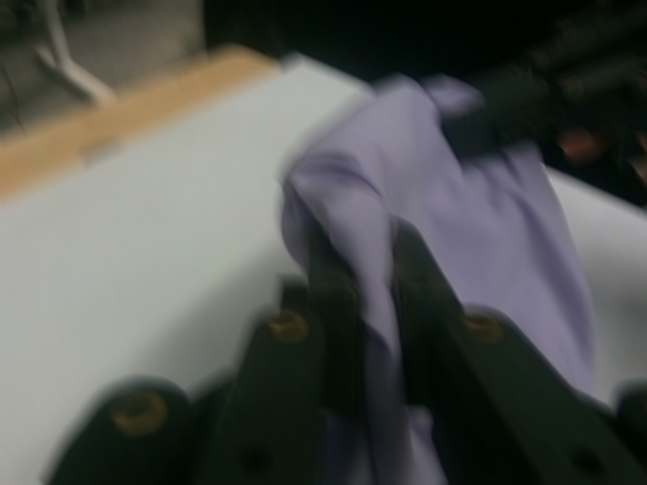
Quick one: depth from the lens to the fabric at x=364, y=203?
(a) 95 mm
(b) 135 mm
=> (a) 95 mm
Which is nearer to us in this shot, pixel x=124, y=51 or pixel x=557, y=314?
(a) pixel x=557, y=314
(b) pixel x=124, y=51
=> (a) pixel x=557, y=314
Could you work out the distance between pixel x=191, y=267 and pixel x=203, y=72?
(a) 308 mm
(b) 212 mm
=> (a) 308 mm
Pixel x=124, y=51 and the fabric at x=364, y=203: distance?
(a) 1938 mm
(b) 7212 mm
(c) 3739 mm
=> (a) 1938 mm
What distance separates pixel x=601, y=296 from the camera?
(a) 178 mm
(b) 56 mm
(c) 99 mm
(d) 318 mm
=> (d) 318 mm
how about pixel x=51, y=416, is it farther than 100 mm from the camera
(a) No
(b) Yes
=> (b) Yes
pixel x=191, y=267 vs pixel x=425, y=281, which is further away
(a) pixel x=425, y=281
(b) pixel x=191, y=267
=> (b) pixel x=191, y=267
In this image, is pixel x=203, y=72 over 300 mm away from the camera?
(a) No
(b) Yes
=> (b) Yes
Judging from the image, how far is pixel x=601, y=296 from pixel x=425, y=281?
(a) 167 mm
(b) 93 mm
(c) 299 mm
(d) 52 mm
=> (c) 299 mm
